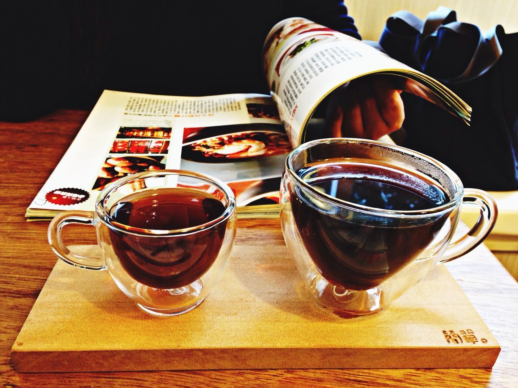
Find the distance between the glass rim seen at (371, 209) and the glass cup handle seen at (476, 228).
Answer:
91 mm.
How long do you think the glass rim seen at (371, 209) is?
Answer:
95 mm.
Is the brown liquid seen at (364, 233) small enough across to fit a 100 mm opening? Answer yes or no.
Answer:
Yes.
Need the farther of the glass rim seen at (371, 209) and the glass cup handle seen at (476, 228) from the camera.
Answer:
The glass cup handle.
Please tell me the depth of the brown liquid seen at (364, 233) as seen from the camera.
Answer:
324 mm.
